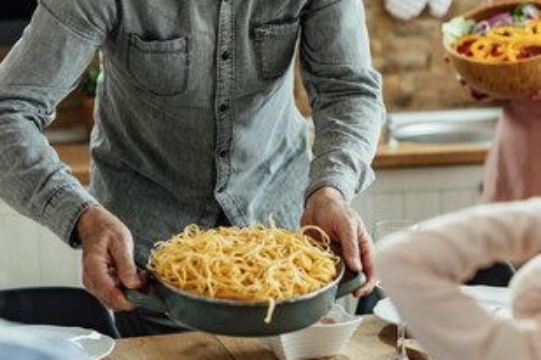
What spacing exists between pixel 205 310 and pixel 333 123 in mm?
796

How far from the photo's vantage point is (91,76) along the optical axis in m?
4.73

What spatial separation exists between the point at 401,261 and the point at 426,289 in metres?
0.04

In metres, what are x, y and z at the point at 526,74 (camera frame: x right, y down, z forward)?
(0.60, -0.25, 3.11)

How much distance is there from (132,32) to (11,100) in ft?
0.95

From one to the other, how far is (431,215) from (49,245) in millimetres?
1264

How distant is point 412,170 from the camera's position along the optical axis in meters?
4.52

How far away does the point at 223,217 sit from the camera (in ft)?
9.03

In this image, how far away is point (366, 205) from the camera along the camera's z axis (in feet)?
14.9

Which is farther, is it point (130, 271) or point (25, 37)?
point (25, 37)

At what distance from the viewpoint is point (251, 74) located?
107 inches

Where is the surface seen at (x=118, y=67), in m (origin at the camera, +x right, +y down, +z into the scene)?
(-0.30, -0.23, 2.71)

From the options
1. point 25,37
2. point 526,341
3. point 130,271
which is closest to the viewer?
point 526,341

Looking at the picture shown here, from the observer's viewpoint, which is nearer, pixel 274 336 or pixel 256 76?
pixel 274 336

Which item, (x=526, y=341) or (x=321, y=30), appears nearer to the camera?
(x=526, y=341)

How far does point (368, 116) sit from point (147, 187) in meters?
0.47

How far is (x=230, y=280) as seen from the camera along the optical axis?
1968 millimetres

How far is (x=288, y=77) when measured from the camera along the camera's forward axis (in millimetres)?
2846

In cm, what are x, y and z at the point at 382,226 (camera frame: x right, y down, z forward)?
(18, 8, 219)

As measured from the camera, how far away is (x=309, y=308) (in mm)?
1962

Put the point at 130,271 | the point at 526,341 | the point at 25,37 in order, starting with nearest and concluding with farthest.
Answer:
the point at 526,341 → the point at 130,271 → the point at 25,37

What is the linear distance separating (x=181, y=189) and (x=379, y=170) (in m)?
1.82

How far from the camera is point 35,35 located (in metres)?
2.52
